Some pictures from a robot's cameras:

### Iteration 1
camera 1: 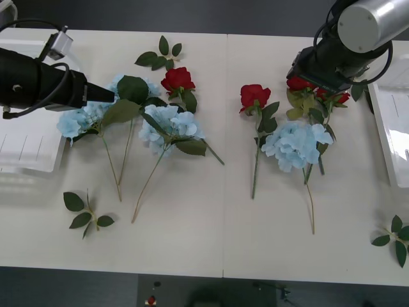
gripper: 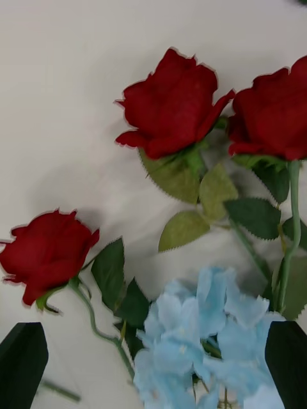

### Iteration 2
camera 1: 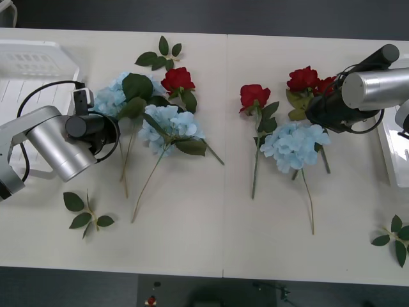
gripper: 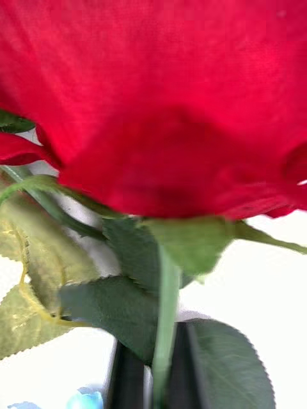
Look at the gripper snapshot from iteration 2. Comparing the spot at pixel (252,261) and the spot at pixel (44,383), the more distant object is the spot at pixel (44,383).
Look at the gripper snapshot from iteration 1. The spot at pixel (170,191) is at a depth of 23 centimetres.
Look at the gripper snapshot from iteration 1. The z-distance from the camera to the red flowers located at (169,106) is 17 centimetres.
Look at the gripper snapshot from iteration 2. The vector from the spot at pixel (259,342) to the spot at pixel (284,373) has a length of 2 centimetres.
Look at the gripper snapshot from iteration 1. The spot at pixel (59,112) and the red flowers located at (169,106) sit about 12 centimetres from each other.
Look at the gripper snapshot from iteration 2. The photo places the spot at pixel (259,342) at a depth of 11 centimetres.
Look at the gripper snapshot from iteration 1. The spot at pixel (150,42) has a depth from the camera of 21 centimetres.
